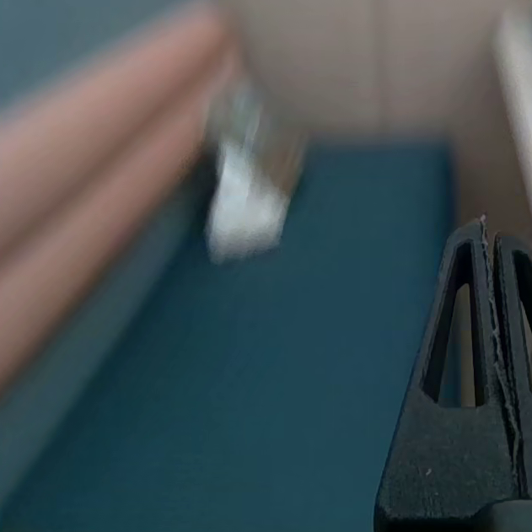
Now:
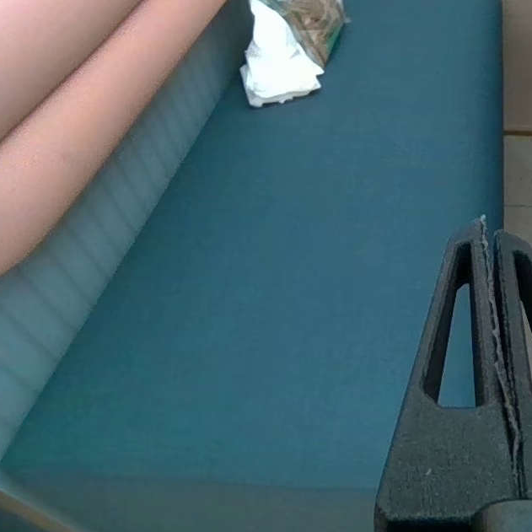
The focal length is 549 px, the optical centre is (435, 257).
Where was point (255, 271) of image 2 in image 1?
[211, 423]
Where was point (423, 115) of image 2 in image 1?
[379, 263]
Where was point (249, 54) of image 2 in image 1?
[212, 207]
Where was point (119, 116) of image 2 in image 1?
[84, 272]
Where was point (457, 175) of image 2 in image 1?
[412, 319]
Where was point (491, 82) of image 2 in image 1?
[441, 231]
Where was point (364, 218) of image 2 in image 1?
[323, 364]
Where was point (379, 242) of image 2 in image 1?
[338, 388]
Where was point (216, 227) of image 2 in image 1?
[172, 377]
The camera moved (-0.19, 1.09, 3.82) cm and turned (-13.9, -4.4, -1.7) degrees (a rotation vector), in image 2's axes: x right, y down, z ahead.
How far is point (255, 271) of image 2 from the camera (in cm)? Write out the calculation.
In image 1: (211, 423)
Lens distortion: small
Without the rotation = (211, 423) rotated by (13.9, 4.4, 1.7) degrees = (264, 277)
Parallax in x = 264 - 255 = 9 px, too small to triangulate
Depth ≈ 74.2 cm
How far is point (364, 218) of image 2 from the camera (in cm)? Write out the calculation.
In image 1: (323, 364)
Lens distortion: small
Without the rotation = (323, 364) rotated by (13.9, 4.4, 1.7) degrees = (367, 226)
Parallax in y = 226 - 218 = 8 px, too small to triangulate
Depth ≈ 79.7 cm
